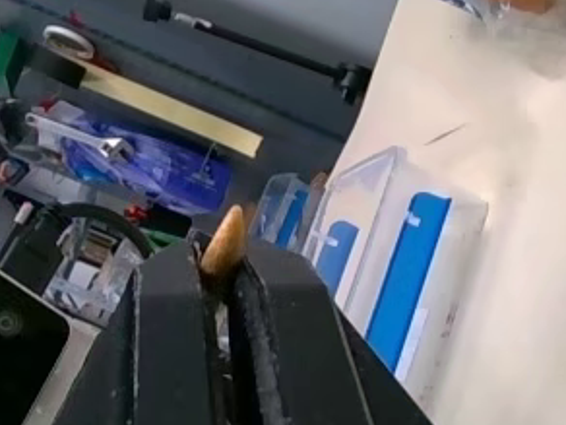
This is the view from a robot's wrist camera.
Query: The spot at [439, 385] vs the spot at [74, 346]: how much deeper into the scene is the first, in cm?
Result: Estimated 22.5 cm.
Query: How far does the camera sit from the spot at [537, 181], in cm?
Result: It's roughly 46.8 cm from the lens.
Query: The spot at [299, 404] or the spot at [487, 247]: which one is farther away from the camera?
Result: The spot at [487, 247] is farther.
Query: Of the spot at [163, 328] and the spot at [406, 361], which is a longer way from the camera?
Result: The spot at [406, 361], by depth.
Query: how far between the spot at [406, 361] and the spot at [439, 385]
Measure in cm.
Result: Straight line: 3.6 cm.
